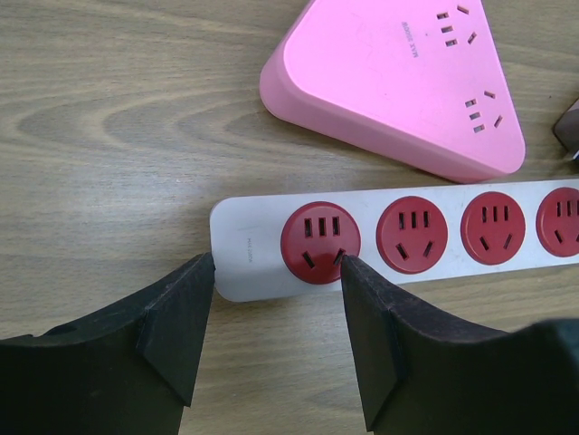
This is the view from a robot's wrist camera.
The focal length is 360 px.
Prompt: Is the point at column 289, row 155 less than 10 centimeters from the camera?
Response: No.

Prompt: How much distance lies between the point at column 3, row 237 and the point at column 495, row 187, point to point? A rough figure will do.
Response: 23 centimeters.

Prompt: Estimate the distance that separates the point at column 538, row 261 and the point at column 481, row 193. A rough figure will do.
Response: 5 centimeters.

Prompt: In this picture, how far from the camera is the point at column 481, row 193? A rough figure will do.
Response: 17 centimeters.

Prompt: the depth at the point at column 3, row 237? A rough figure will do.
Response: 16 centimeters.

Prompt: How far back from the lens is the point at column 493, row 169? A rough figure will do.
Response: 17 centimeters.

